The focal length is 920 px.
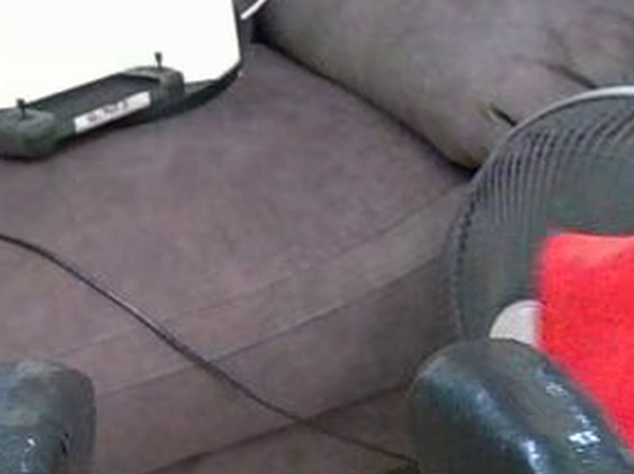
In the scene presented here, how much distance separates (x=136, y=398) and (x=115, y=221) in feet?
0.504

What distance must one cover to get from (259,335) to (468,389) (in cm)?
69.0

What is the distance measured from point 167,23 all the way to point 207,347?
38.7cm

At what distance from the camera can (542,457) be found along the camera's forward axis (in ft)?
0.245

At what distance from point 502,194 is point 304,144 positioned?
23.8 centimetres

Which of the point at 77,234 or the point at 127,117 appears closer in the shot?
the point at 77,234

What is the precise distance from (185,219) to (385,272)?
0.179 m

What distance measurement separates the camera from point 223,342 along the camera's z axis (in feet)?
2.512

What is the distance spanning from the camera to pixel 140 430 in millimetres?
766

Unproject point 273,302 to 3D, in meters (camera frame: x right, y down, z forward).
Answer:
(-0.039, 0.056, 0.777)

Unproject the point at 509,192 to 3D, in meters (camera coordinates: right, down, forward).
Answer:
(0.134, -0.030, 0.682)

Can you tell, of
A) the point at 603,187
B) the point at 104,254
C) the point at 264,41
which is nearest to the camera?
the point at 603,187

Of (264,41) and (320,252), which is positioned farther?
(264,41)

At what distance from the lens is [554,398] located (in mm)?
85

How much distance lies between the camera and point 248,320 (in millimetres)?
771

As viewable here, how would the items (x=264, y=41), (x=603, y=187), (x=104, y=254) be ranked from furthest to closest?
(x=264, y=41)
(x=104, y=254)
(x=603, y=187)

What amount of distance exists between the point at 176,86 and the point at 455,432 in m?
0.850

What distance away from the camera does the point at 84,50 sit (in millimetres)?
942

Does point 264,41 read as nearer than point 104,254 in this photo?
No

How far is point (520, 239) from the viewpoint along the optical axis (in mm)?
667

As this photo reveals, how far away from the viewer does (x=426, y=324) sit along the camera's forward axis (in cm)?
83.5

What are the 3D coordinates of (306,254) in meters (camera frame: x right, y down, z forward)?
(-0.011, 0.016, 0.791)

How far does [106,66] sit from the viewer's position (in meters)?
0.946
